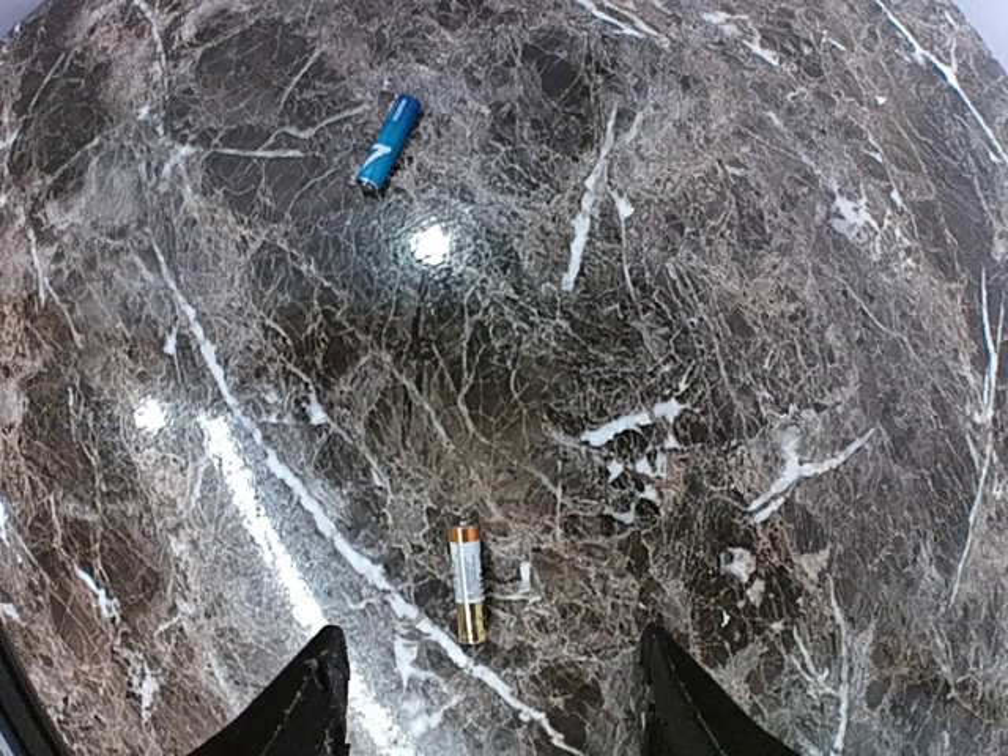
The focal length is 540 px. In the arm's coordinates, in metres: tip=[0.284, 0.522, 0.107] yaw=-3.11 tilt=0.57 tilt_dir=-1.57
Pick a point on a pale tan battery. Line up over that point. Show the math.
Pale tan battery: at (463, 536)
Where the gripper would land: (486, 557)
Error right in the picture ≈ -0.008 m
Error up in the picture ≈ 0.009 m
Picture right, in the arm's axes = (cos(yaw), sin(yaw)) = (cos(-3.11), sin(-3.11)) = (-1.000, -0.032)
Picture up, in the arm's axes = (-sin(yaw), cos(yaw)) = (0.032, -1.000)
Move = error right × picture right + error up × picture up = -0.008 × (-1.000, -0.032) + 0.009 × (0.032, -1.000) = (0.008, -0.009) m
Goal = tip + move = (0.284, 0.522) + (0.008, -0.009) = (0.292, 0.513) m
Distance to move = √(0.008² + (-0.009)²) = 0.012 m
Lined up to begin with (within 0.02 m)? 0.012 < 0.02, so yes
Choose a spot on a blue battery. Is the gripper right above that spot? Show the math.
Blue battery: at (407, 109)
Where the gripper would land: (486, 557)
Error right in the picture ≈ -0.031 m
Error up in the picture ≈ 0.169 m
Picture right, in the arm's axes = (cos(yaw), sin(yaw)) = (cos(-3.11), sin(-3.11)) = (-1.000, -0.032)
Picture up, in the arm's axes = (-sin(yaw), cos(yaw)) = (0.032, -1.000)
Move = error right × picture right + error up × picture up = -0.031 × (-1.000, -0.032) + 0.169 × (0.032, -1.000) = (0.036, -0.168) m
Goal = tip + move = (0.284, 0.522) + (0.036, -0.168) = (0.320, 0.354) m
Distance to move = √(0.036² + (-0.168)²) = 0.172 m
Lined up (within 0.02 m)? 0.172 ≥ 0.02, so no
